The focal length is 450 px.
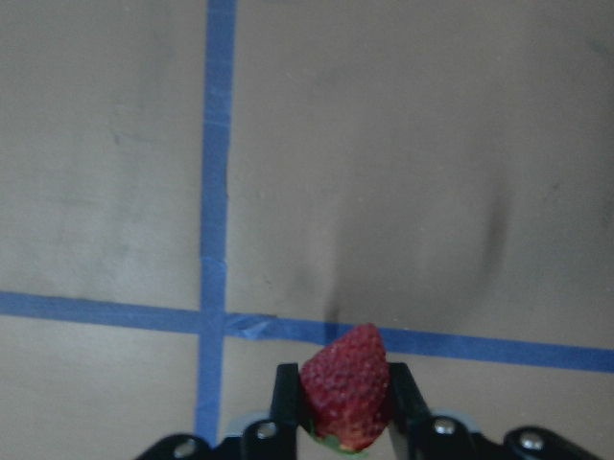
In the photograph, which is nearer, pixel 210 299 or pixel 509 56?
pixel 509 56

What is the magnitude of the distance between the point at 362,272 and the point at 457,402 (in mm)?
67

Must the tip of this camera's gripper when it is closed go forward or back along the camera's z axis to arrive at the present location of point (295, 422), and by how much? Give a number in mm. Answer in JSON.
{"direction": "back", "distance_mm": 41}

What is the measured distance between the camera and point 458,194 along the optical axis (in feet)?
0.532

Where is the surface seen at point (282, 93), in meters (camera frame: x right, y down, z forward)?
(-0.009, -0.049, 0.156)

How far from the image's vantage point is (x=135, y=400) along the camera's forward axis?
0.598 ft

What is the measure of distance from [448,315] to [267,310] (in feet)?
0.230

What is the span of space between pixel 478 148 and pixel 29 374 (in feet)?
0.646

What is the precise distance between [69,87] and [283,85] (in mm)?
76

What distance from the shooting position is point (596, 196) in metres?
0.161

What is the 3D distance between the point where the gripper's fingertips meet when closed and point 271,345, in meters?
0.034

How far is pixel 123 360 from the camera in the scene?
0.586 ft

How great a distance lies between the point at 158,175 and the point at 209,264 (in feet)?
0.123

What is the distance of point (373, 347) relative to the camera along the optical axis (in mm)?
144

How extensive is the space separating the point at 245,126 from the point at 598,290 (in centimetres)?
14.6

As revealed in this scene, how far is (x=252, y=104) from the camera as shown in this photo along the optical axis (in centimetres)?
15.7

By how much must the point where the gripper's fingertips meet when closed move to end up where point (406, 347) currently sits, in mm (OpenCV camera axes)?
(26, -12, 14)

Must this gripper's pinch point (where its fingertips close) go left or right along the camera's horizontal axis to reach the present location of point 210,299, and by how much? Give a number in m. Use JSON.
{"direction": "left", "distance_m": 0.050}

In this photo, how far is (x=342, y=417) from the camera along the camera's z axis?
0.129 meters

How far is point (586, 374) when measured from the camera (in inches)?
6.91

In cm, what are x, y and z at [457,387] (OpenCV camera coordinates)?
(5.9, 6.3, 17.8)

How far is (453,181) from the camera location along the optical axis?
0.161m

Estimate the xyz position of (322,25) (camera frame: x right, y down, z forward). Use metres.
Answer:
(0.005, -0.070, 0.151)

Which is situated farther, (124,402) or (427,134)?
(124,402)
